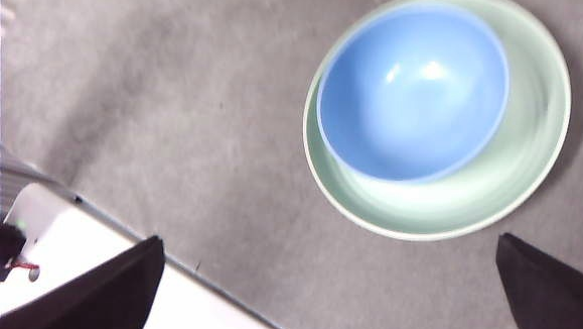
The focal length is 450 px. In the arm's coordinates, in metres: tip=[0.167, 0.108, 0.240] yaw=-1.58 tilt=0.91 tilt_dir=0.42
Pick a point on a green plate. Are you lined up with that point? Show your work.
Green plate: pixel (453, 206)
Spot straight below the gripper: (486, 309)
Offset right in the picture ≈ -0.012 m
Offset up in the picture ≈ 0.068 m
Picture right, in the arm's axes = (cos(yaw), sin(yaw)) = (cos(-1.58), sin(-1.58)) = (-0.009, -1.000)
Picture up, in the arm's axes = (-sin(yaw), cos(yaw)) = (1.000, -0.009)
Move = offset right × picture right + offset up × picture up = -0.012 × (-0.009, -1.000) + 0.068 × (1.000, -0.009) = (0.068, 0.011) m
New position = tip + move = (0.167, 0.108) + (0.068, 0.011) = (0.235, 0.119) m
Length of the move = √(0.068² + 0.011²) = 0.069 m
Lined up (within 0.02 m)? 0.069 ≥ 0.02, so no
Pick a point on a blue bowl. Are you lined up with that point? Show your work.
Blue bowl: pixel (413, 95)
Spot straight below the gripper: (486, 309)
Offset right in the picture ≈ -0.035 m
Offset up in the picture ≈ 0.166 m
Picture right, in the arm's axes = (cos(yaw), sin(yaw)) = (cos(-1.58), sin(-1.58)) = (-0.009, -1.000)
Picture up, in the arm's axes = (-sin(yaw), cos(yaw)) = (1.000, -0.009)
Move = offset right × picture right + offset up × picture up = -0.035 × (-0.009, -1.000) + 0.166 × (1.000, -0.009) = (0.166, 0.034) m
New position = tip + move = (0.167, 0.108) + (0.166, 0.034) = (0.333, 0.142) m
Length of the move = √(0.166² + 0.034²) = 0.169 m
Lined up (within 0.02 m)? 0.169 ≥ 0.02, so no
